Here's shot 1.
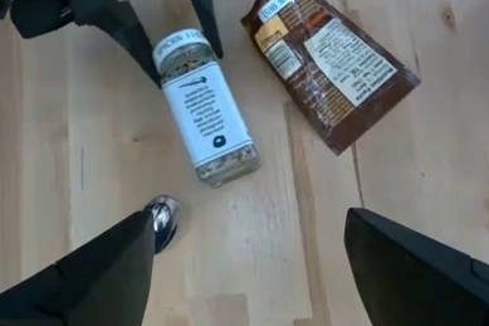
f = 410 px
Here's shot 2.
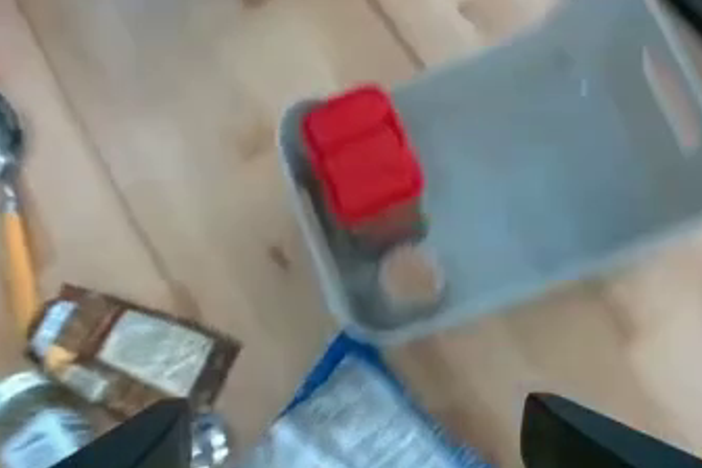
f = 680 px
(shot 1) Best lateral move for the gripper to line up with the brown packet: right.
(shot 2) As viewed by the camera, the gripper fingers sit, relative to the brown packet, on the right.
